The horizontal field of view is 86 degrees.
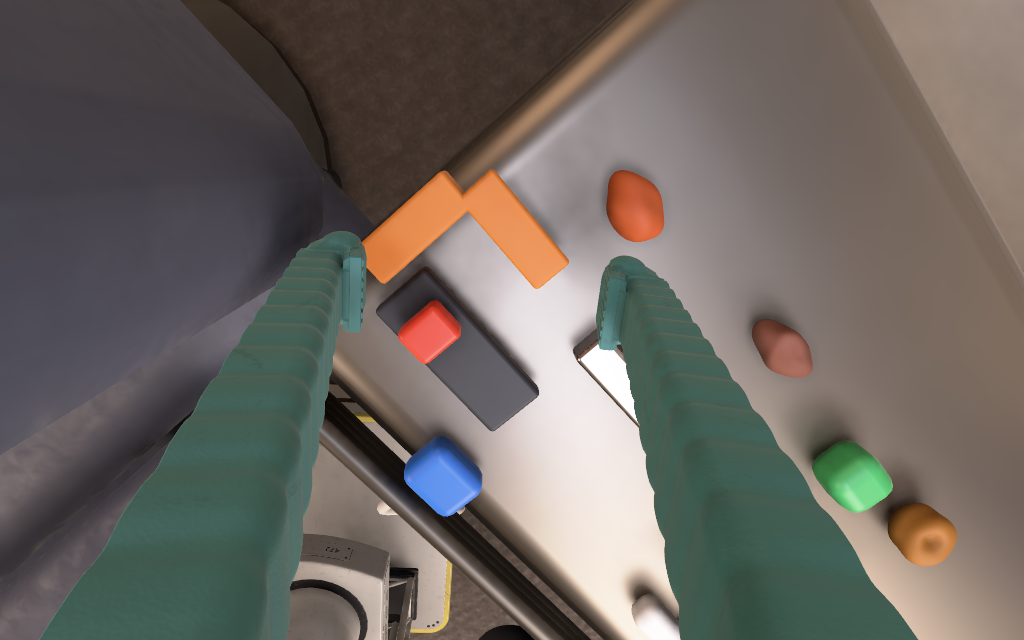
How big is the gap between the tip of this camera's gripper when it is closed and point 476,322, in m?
0.100

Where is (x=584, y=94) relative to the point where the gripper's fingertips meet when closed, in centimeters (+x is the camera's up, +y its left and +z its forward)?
(13.9, -6.5, 7.8)

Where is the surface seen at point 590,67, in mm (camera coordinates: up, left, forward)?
(174, -54, 379)

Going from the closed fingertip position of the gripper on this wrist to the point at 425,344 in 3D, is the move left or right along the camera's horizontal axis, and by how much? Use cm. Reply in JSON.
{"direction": "left", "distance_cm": 4.4}

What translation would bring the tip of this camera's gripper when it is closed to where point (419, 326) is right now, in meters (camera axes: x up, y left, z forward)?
(-0.022, 0.047, 0.066)

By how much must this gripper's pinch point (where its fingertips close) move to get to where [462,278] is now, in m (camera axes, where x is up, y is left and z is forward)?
(0.014, 0.022, 0.108)

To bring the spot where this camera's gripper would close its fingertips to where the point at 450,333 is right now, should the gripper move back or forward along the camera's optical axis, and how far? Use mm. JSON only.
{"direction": "forward", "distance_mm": 68}

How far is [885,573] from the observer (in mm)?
509

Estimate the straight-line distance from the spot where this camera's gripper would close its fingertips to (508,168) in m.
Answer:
0.127

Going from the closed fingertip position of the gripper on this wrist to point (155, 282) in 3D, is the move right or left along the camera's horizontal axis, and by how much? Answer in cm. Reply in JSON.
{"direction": "left", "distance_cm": 17.0}

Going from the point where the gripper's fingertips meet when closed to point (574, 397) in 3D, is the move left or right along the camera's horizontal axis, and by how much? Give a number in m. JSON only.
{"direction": "right", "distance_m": 0.066}

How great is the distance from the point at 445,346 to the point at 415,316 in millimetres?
29

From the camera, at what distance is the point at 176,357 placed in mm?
677

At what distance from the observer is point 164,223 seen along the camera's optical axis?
0.952 feet

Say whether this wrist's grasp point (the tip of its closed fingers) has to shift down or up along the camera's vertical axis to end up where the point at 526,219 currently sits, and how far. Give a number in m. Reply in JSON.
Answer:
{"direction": "up", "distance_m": 0.048}

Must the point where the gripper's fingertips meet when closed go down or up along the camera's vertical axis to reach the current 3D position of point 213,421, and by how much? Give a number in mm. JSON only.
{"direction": "down", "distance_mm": 37}

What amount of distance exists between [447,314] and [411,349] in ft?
0.112

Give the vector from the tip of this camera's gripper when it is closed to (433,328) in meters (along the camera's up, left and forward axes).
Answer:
(-0.023, 0.038, 0.067)

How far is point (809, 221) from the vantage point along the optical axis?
41.1cm

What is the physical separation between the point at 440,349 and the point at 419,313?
0.028 meters
